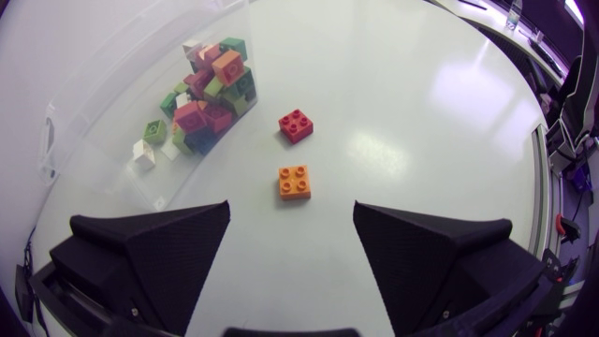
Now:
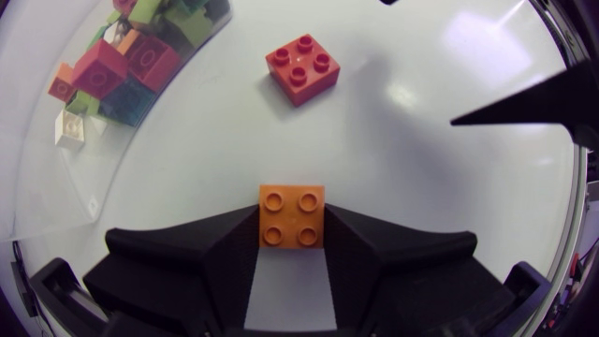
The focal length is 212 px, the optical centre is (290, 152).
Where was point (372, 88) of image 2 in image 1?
[332, 132]
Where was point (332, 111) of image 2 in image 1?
[311, 145]
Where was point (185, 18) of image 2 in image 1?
[236, 99]
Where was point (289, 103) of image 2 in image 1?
[290, 142]
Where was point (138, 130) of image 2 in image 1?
[204, 158]
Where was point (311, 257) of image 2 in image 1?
[305, 214]
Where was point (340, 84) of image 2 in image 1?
[316, 133]
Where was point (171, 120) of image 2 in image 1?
[226, 153]
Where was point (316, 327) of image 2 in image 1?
[312, 263]
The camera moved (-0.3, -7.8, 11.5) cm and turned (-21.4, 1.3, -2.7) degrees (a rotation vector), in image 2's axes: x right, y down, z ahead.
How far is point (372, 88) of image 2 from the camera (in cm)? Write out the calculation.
Match in image 1: (332, 132)
Lens distortion: too large to triangulate
Estimated depth ≈ 12.6 cm
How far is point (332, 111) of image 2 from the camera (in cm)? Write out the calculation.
Match in image 1: (311, 145)
Lens distortion: small
Corrected for the turn = (311, 145) rotated by (21.4, -1.3, 2.7) degrees = (310, 62)
Disparity in y = 62 − 111 = -49 px
Pixels from centre = 62 − 152 = -90 px
Depth = (focal length × move down − pixels from centre × move ahead) ÷ disparity = (212 × (-7.8) − (-90) × 11.5) ÷ (-49) = (-1653.6 − (-1035)) ÷ (-49) = -618.6 ÷ (-49) = 12.6 cm
